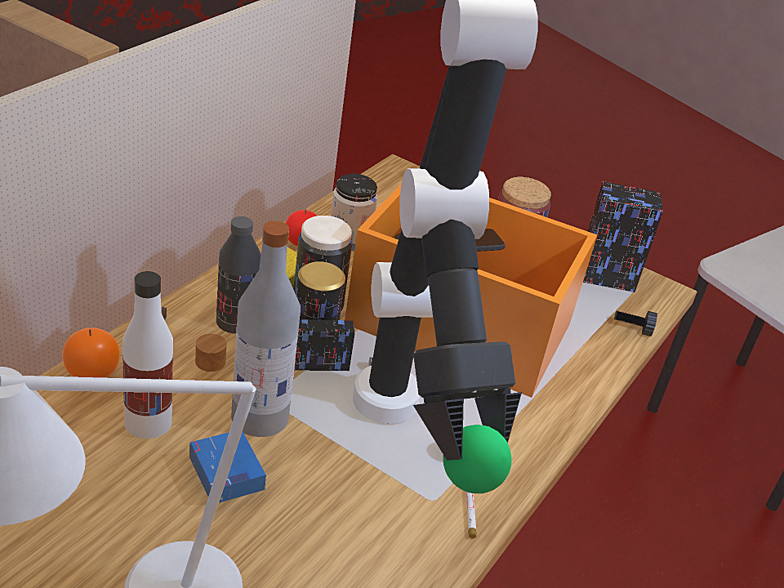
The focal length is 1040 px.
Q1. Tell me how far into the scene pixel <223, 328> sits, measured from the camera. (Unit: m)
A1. 1.50m

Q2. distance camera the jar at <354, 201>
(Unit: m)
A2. 1.65m

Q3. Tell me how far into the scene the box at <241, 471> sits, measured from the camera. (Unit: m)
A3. 1.25m

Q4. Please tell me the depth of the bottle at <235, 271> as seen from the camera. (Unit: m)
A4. 1.43m

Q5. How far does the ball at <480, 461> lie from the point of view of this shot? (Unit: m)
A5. 0.98m

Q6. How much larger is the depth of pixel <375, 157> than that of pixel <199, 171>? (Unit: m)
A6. 1.82m

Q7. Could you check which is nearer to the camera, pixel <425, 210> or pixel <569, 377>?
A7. pixel <425, 210>

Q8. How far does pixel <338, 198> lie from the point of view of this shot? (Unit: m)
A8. 1.66m

